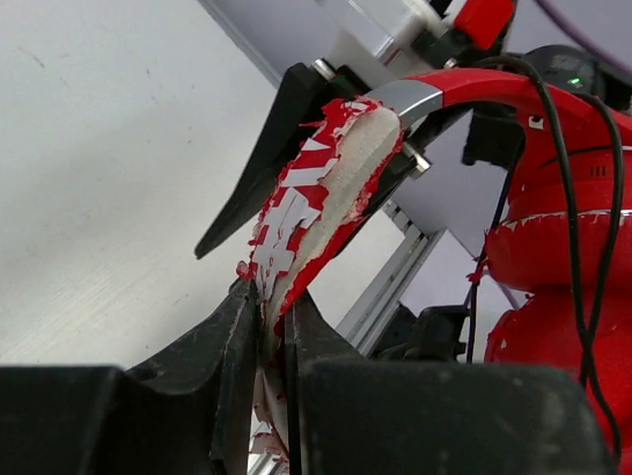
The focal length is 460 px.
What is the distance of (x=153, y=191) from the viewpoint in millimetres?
512

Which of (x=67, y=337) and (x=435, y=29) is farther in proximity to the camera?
(x=67, y=337)

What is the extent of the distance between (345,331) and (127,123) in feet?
1.215

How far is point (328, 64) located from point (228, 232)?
0.352 ft

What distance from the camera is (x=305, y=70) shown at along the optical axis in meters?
0.226

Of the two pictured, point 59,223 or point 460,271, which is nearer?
point 59,223

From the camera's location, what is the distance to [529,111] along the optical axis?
165 mm

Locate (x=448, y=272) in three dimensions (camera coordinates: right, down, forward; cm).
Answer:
(20.9, 5.6, 73.1)

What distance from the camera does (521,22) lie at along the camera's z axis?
0.547 meters

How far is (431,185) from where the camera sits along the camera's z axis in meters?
0.738

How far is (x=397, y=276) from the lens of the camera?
26.65 inches

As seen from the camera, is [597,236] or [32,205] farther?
[32,205]

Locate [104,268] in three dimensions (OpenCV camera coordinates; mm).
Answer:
(-214, 31, 448)

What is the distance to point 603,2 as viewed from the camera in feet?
1.616

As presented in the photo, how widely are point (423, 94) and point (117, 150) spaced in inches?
18.42

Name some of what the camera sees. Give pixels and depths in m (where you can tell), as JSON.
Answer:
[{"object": "cable", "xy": [571, 191]}, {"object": "headband", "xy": [322, 191], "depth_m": 0.113}]

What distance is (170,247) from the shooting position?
0.496 metres

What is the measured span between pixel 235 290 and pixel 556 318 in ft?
0.409
